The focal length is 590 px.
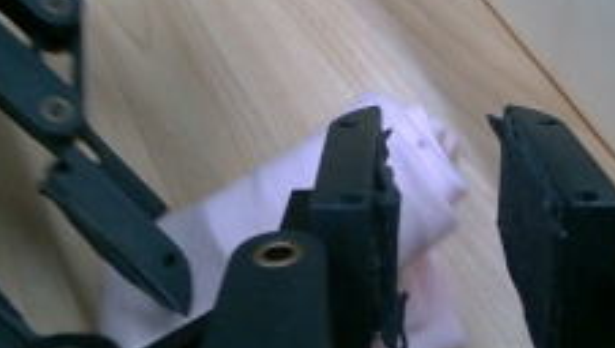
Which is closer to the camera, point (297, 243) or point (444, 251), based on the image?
point (297, 243)

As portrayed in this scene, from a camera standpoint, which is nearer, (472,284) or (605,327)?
(605,327)

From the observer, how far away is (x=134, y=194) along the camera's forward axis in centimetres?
13.8

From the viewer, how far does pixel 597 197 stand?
0.066m

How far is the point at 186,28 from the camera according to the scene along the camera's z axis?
222 millimetres

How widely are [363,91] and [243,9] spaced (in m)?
0.061

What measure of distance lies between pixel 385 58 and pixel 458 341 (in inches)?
3.87

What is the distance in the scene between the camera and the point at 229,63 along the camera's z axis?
211mm

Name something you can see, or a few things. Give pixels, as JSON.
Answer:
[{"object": "cloth", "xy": [238, 218]}]

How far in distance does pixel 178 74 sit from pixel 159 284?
10.3 centimetres

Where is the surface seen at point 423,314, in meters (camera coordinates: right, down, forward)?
(0.031, 0.037, 0.156)

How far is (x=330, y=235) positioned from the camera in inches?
2.78

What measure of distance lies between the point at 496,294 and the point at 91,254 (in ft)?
0.371

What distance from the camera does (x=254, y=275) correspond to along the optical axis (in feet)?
0.214

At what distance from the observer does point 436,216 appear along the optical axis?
0.111 meters

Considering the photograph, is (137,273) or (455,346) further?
(455,346)

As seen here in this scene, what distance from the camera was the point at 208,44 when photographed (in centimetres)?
21.7

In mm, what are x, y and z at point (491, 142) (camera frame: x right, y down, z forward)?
(58, -10, 180)
